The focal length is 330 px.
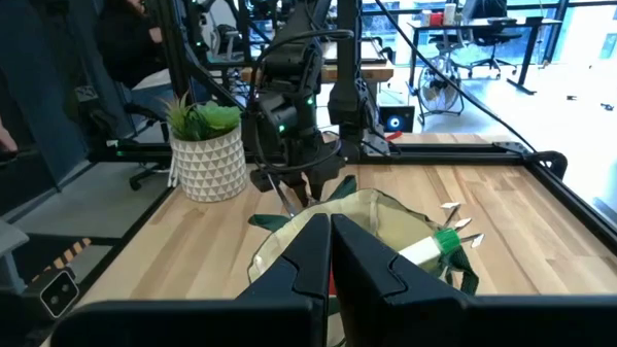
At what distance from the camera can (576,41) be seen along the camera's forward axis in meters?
4.09

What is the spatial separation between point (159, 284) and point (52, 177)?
2.50 metres

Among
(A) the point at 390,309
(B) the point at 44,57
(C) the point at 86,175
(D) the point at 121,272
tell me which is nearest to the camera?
(A) the point at 390,309

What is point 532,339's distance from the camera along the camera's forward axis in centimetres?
3.7

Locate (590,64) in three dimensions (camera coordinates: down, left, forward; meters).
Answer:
(-1.358, -3.511, 4.173)

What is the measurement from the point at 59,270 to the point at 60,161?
2528 mm

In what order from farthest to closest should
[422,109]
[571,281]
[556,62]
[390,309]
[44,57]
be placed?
[556,62] > [422,109] > [44,57] > [571,281] > [390,309]

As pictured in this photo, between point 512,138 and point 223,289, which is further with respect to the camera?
point 512,138

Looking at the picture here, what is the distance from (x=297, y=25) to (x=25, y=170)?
8.197ft

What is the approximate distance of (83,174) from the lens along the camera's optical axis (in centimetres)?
258.1

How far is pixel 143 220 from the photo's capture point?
58.3 cm

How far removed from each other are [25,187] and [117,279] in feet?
7.61

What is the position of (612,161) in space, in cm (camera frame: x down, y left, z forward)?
(-8.9, -219.1, 242.2)

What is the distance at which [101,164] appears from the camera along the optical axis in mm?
2742

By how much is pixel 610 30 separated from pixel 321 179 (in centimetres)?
521.7

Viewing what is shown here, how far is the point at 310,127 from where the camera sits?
48.3 centimetres

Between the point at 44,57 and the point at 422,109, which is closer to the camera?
the point at 44,57

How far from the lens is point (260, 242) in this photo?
1.709 feet

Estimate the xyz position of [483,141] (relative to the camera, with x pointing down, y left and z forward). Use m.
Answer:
(-0.076, -0.414, 0.793)

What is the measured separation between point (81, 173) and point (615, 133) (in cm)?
440.4

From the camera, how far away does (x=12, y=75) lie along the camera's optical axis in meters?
2.06

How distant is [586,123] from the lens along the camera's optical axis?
10.048ft
